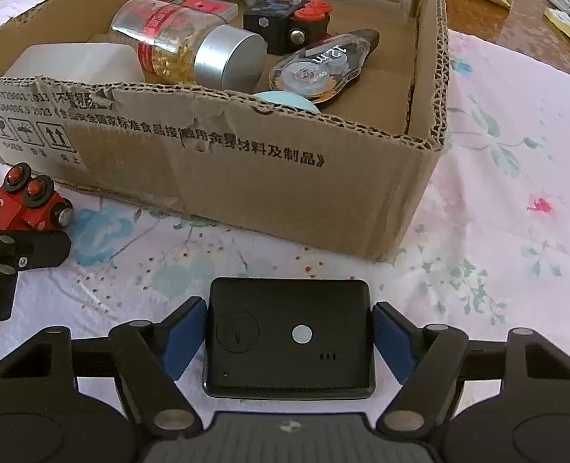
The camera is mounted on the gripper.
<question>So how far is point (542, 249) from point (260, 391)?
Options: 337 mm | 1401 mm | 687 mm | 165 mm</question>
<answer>165 mm</answer>
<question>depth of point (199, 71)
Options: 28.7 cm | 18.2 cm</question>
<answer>18.2 cm</answer>
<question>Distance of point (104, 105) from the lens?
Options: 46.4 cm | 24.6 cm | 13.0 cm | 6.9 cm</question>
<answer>13.0 cm</answer>
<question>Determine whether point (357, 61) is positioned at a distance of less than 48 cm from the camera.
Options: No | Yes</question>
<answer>Yes</answer>
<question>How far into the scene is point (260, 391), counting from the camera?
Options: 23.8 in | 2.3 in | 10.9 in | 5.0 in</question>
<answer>5.0 in</answer>
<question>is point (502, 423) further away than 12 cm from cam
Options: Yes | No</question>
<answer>No</answer>
